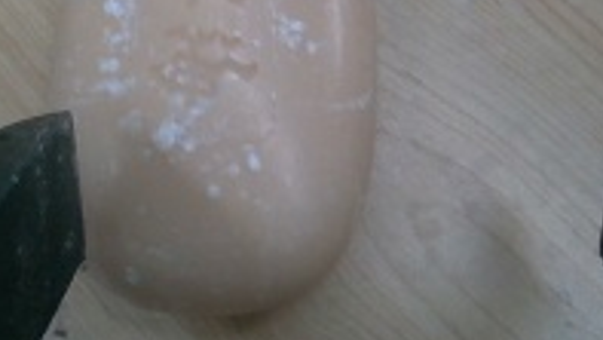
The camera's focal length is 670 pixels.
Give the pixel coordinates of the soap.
(215, 68)
